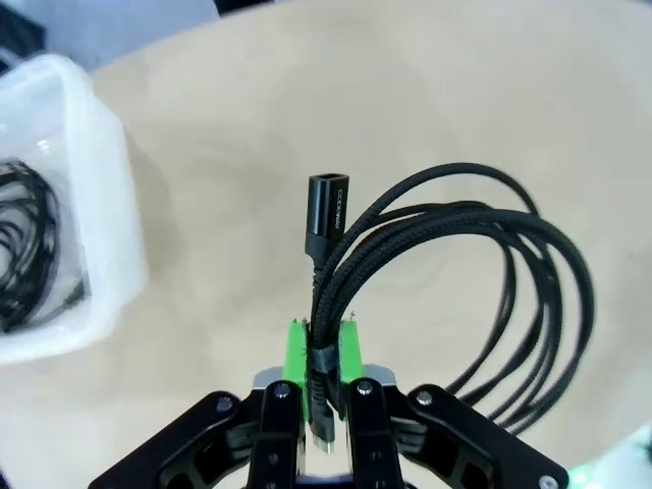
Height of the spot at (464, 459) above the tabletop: 23.2cm.
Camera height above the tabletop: 31.6cm.
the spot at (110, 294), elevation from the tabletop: 11.4cm.
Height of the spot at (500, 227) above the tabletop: 16.3cm.
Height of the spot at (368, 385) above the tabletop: 20.7cm.
